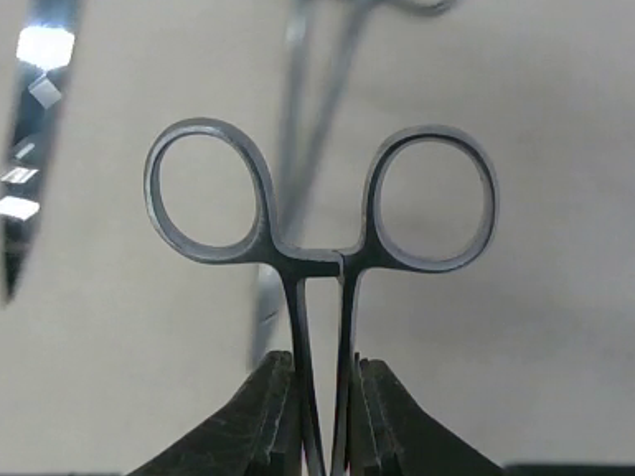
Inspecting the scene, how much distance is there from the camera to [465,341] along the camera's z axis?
20.4cm

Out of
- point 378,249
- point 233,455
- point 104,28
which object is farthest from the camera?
point 104,28

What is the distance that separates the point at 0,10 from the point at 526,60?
142 mm

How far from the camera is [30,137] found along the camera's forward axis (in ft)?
0.59

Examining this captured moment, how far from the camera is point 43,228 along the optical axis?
18.6 cm

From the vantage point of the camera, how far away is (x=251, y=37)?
0.584ft

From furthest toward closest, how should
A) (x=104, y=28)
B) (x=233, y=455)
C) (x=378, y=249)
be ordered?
1. (x=104, y=28)
2. (x=378, y=249)
3. (x=233, y=455)

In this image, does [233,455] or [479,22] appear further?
[479,22]

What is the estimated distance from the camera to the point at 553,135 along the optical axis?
19.1cm

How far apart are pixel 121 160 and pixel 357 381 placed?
10.1 cm

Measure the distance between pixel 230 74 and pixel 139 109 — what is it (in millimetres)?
27

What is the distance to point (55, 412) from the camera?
0.20 metres

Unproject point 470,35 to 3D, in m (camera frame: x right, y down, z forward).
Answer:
(0.042, -0.056, 0.182)

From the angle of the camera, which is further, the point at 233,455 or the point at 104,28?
the point at 104,28

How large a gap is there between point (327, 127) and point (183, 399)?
0.310 ft

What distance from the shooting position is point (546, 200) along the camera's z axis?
0.20 meters

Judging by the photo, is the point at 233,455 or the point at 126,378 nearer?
the point at 233,455

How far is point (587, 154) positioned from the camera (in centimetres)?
19.3

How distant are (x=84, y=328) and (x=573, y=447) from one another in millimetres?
165

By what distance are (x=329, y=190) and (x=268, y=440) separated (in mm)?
109

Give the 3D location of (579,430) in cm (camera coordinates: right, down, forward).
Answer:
(8.9, 6.6, 21.5)

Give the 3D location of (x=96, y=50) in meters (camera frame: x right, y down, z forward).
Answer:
(-0.058, -0.050, 0.176)

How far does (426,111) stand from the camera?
7.33 inches
